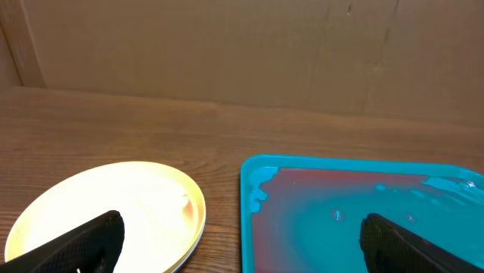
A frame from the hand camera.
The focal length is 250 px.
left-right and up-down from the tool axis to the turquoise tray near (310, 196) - 0.095 meters right and 0.156 meters down.
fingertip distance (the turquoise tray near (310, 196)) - 0.274 meters.
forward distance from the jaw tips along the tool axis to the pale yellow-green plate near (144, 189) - 0.187 meters.
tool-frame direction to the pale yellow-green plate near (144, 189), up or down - Down.
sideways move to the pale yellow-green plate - 0.130 meters left.
